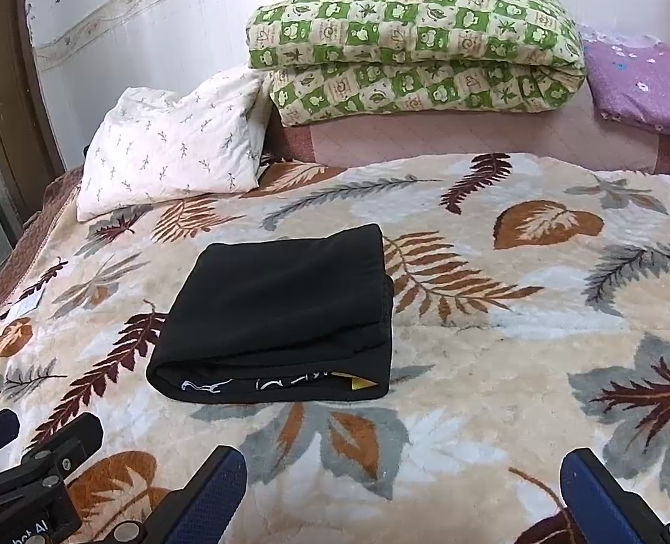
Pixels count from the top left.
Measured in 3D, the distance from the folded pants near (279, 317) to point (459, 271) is 18.0 cm.
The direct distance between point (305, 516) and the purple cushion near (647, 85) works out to 76.8 cm.
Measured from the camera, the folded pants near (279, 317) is 25.3 cm away.
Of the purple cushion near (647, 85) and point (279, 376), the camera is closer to point (279, 376).
